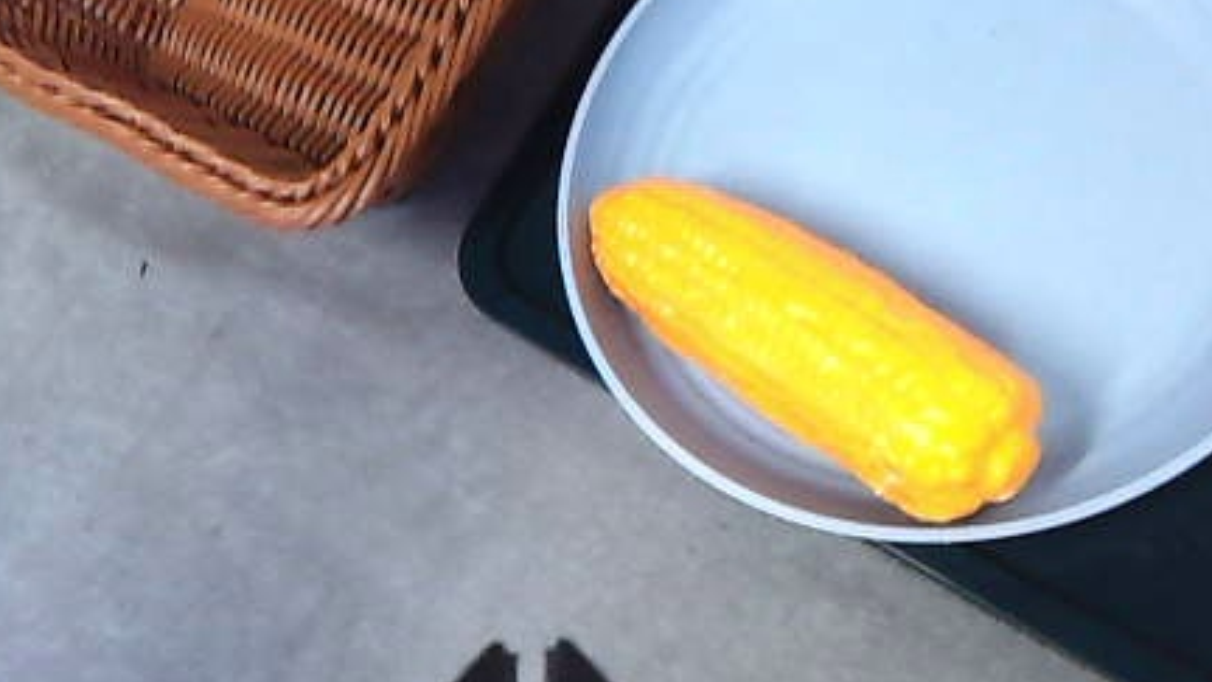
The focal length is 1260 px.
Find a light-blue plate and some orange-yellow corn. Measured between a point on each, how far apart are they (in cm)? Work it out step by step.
Light-blue plate: pixel (1064, 43), depth ≈ 35.2 cm
Orange-yellow corn: pixel (812, 341), depth ≈ 30.6 cm
Offset in the image plane ≈ 11.6 cm
Depth offset = 35.2 - 30.6 = 4.6 cm
Straight-line distance = √(offset in the image plane² + depth offset²) = √(11.6² + 4.6²) = 12.5 cm
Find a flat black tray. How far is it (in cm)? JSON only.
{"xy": [1176, 616], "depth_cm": 29.6}
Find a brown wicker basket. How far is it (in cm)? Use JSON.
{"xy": [209, 127], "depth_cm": 41.7}
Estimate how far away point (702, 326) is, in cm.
32.7
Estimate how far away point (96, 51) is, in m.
0.469
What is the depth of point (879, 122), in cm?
36.5
